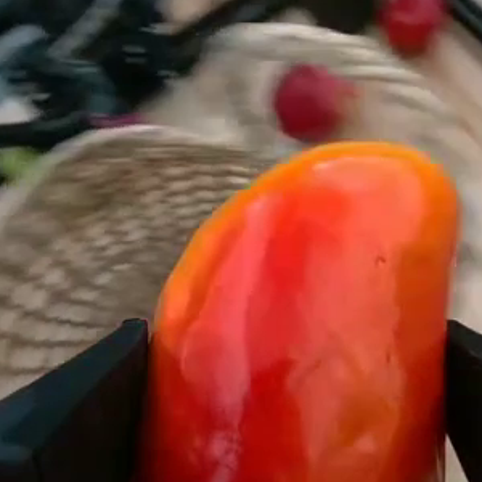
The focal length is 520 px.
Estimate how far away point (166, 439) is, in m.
0.09
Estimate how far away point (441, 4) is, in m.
0.52
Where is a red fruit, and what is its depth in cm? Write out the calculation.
Pixel: (416, 7)
Edges: (388, 1), (435, 32)
Size in pixels = √((435 - 388)² + (32 - 1)²) = 56 px
Real size ≈ 5.7 cm
Distance from the camera = focal length · real size / size in pixels = 520 · 5.7 / 56 = 52.9 cm
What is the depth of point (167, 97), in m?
0.68
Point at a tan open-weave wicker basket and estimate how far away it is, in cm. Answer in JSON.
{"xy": [110, 208], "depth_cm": 42.0}
